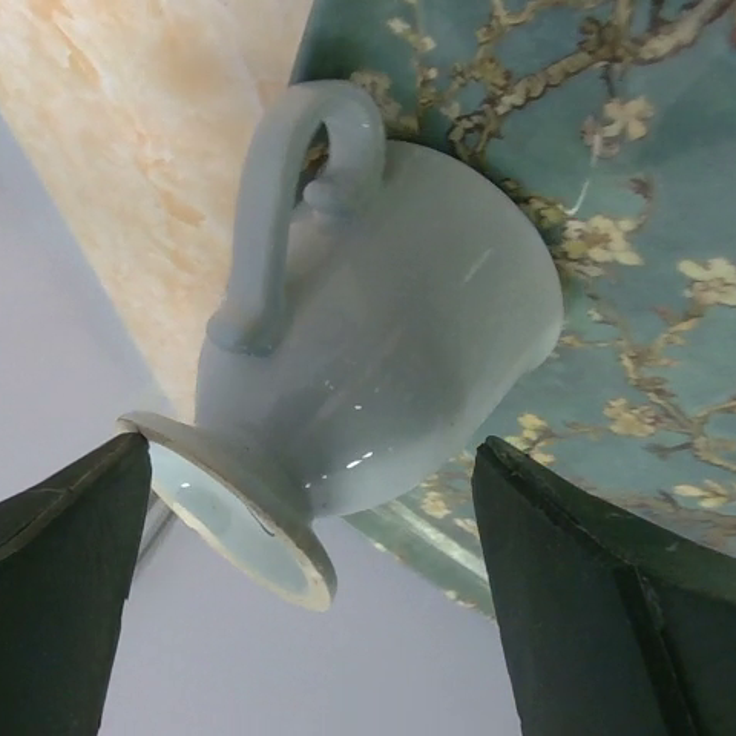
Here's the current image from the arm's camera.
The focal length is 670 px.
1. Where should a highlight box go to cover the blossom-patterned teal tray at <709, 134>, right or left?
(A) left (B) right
B
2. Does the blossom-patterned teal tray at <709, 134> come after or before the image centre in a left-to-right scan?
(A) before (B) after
B
